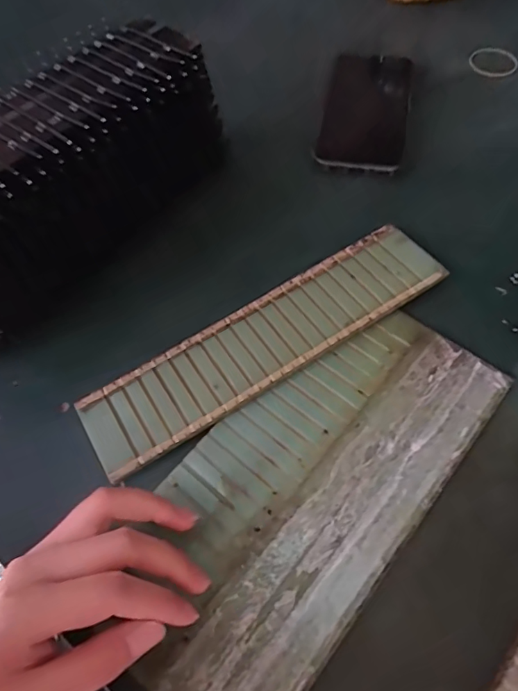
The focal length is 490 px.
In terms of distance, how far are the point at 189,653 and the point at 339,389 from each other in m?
0.172

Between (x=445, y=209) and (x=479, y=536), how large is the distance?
250 millimetres

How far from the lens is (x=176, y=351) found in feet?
1.113

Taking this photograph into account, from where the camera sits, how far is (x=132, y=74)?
0.328 meters

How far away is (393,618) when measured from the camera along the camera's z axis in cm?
25.8

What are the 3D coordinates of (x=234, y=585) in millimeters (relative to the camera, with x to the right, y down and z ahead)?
(-13, 131, 267)

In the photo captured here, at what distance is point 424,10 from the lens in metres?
0.538

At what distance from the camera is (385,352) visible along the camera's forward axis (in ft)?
1.099

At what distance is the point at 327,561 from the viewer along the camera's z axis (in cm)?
27.0

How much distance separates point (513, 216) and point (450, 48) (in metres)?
0.233

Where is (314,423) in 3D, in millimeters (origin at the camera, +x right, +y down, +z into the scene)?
(36, 50, 312)

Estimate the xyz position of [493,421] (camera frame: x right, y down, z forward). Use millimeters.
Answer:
(146, 48, 305)

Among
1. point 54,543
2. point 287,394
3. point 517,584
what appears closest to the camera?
point 54,543

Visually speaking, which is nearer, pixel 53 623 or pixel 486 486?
pixel 53 623

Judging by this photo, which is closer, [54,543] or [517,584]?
[54,543]

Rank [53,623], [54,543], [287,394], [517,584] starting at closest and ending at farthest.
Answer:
[53,623] → [54,543] → [517,584] → [287,394]

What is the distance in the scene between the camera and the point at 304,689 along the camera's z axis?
0.242 m

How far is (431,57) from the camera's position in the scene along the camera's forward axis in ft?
1.632

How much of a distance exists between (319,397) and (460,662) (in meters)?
0.159

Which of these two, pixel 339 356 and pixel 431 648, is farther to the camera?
pixel 339 356

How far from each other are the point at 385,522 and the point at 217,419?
0.384ft

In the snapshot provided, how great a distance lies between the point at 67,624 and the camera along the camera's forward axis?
0.211 meters

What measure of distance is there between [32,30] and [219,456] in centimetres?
83.5
